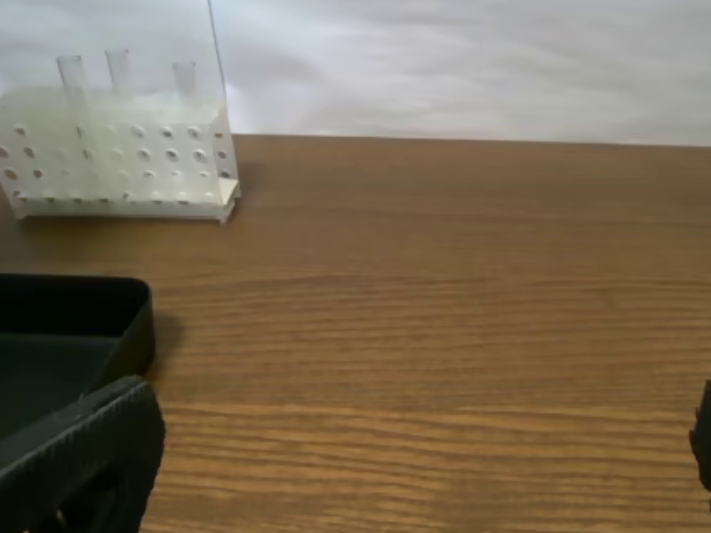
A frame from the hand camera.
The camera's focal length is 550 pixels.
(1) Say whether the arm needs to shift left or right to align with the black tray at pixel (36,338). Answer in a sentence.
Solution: To bring the tool in line with the black tray at pixel (36,338), nudge it left.
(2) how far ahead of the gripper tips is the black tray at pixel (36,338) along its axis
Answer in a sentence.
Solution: Along where the gripper points, the separation between its tips and the black tray at pixel (36,338) is 165 millimetres.
